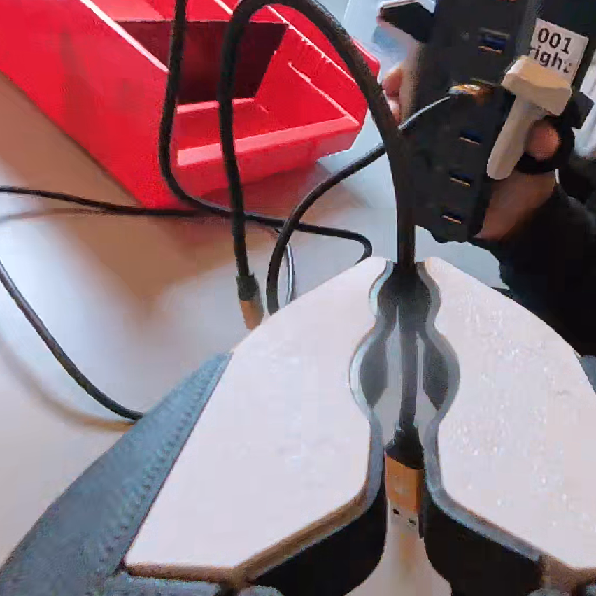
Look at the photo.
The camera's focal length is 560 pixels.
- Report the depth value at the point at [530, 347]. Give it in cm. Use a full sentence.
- Measured from the camera, the point at [530, 347] is 9.1cm away.
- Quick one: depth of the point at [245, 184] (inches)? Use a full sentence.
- The distance from the camera to the point at [245, 184] is 18.2in.
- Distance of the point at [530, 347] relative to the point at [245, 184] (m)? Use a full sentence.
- The estimated distance from the point at [530, 347] to the point at [245, 184] is 0.390m.
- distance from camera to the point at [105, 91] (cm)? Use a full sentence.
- From the viewpoint of this photo, the point at [105, 91] is 36.5cm away.
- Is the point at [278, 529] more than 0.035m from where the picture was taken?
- Yes
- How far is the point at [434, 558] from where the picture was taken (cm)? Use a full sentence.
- The camera is separated from the point at [434, 558] by 7.4cm.
